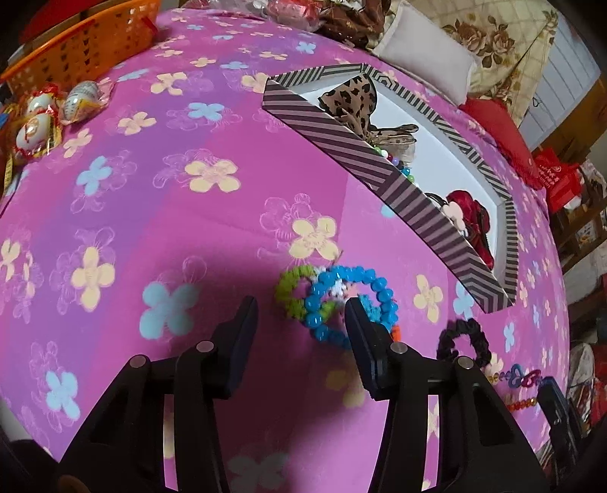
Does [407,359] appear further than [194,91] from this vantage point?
No

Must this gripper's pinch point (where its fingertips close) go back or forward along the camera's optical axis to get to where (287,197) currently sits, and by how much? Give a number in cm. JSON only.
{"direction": "forward", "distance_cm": 4.0}

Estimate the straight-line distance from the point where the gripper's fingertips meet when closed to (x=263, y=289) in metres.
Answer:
0.03

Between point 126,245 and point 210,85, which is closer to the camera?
point 126,245

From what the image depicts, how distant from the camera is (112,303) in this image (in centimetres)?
10.5

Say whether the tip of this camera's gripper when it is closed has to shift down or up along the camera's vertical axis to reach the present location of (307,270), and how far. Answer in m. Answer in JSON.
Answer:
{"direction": "up", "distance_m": 0.021}

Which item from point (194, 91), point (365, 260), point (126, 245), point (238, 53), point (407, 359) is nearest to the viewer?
point (407, 359)

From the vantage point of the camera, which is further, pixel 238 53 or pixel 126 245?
pixel 238 53

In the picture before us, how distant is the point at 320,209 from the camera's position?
17.4 centimetres

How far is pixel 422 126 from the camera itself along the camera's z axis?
0.975 ft

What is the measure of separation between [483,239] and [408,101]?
0.788ft

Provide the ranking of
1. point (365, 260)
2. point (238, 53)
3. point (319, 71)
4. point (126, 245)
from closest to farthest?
point (126, 245), point (365, 260), point (319, 71), point (238, 53)

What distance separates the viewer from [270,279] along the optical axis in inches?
5.59

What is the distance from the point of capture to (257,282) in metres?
0.14

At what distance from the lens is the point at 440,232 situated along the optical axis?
0.17m

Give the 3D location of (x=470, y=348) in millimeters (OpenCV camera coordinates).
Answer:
(160, 94, 162)

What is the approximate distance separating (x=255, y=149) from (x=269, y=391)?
0.18m

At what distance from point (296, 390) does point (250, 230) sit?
10.5 cm

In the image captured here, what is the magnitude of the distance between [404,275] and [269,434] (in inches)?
5.86

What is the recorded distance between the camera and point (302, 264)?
0.15 meters

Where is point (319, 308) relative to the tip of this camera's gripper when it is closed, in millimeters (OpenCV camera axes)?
(11, 0, 2)

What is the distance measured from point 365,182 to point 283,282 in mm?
119

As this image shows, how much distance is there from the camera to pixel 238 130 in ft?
0.61

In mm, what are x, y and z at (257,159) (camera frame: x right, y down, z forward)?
(-35, -72, 179)

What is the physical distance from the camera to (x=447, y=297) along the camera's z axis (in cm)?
17.7

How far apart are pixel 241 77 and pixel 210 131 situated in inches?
4.51

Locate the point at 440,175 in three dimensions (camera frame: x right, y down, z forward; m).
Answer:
(0.180, -0.095, 0.252)
